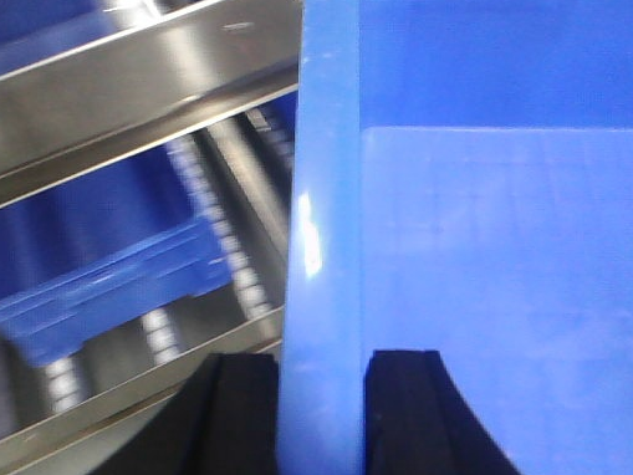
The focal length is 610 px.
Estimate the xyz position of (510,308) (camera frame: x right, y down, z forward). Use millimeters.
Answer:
(87, 32, 278)

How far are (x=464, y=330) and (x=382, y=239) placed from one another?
0.066m

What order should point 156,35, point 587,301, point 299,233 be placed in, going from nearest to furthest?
point 299,233
point 587,301
point 156,35

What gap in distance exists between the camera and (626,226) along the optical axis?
305mm

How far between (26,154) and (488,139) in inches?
12.00

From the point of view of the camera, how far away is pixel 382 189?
33.0 centimetres

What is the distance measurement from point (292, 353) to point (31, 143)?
37.6cm

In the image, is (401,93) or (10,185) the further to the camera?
(10,185)

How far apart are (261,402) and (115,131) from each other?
0.377 m

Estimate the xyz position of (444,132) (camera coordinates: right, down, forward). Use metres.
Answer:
(0.068, -0.056, 0.324)

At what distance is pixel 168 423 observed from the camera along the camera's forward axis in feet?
0.288

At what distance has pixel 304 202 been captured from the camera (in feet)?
0.424

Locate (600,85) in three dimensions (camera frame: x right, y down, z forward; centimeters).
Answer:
(13.8, -7.5, 30.1)

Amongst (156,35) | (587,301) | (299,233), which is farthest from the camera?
(156,35)

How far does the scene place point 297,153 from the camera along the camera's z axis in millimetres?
148

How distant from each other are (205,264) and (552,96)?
2.153 feet

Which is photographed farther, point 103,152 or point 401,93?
point 103,152

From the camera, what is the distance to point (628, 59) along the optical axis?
29.0cm

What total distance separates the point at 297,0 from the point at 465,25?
0.538 feet

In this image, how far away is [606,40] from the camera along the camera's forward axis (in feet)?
0.928

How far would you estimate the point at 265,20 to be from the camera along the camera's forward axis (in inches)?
16.29

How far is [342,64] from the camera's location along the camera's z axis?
148mm

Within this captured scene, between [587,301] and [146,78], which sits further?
[146,78]
